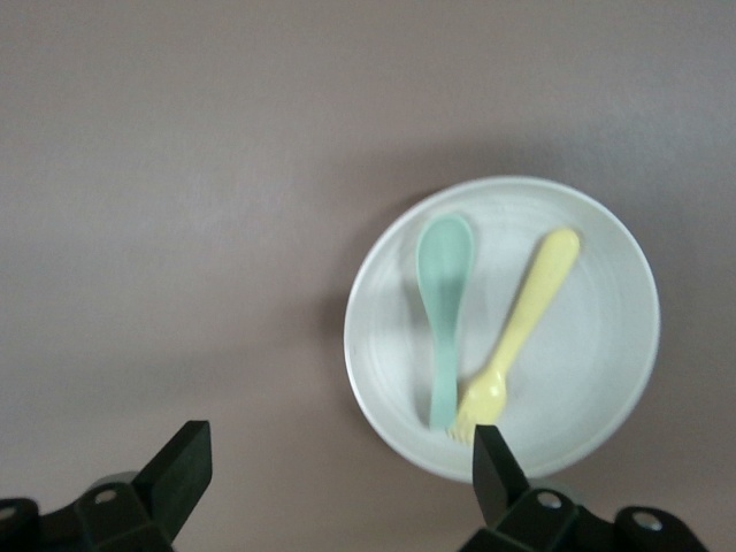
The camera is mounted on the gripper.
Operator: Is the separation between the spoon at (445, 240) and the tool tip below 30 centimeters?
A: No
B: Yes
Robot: B: Yes
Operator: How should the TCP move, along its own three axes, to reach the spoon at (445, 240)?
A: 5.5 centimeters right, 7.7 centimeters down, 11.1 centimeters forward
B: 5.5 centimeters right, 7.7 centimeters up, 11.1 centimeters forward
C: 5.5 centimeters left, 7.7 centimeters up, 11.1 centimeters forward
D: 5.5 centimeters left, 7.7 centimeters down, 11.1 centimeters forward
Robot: B: 5.5 centimeters right, 7.7 centimeters up, 11.1 centimeters forward
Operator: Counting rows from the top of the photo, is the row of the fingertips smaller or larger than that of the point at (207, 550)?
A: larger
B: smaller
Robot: B: smaller
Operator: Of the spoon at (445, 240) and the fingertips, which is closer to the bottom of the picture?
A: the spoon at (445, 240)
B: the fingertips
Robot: B: the fingertips
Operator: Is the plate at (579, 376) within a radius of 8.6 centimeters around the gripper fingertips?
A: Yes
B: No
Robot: B: No
